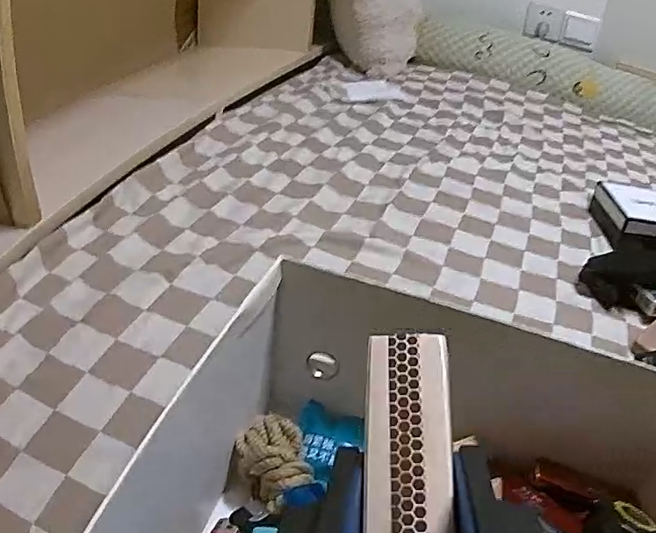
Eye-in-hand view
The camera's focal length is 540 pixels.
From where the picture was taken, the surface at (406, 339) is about 12.5 cm away.
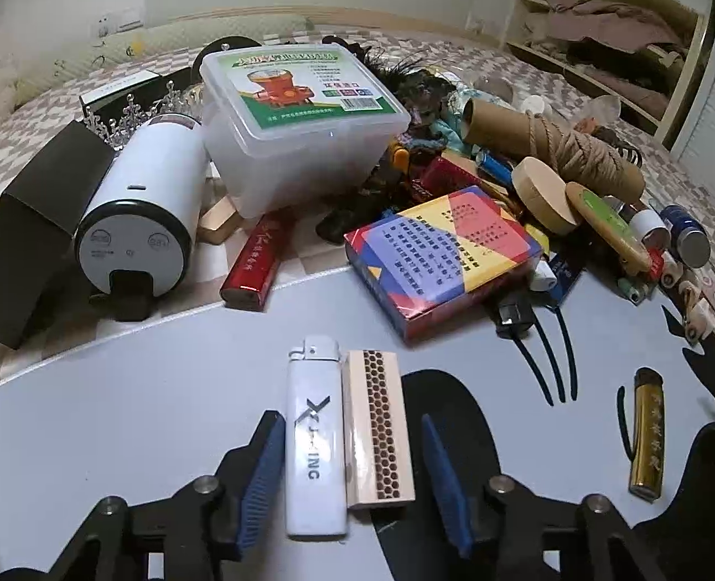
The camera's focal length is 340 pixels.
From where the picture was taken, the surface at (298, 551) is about 8.8 cm away.
